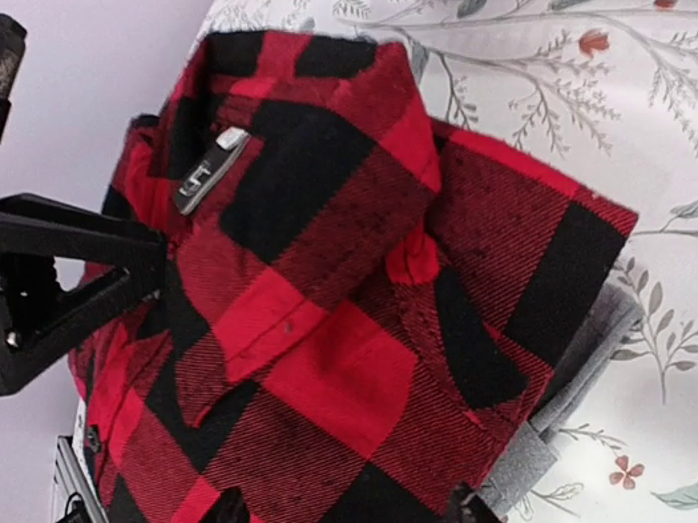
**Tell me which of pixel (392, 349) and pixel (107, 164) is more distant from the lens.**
pixel (107, 164)

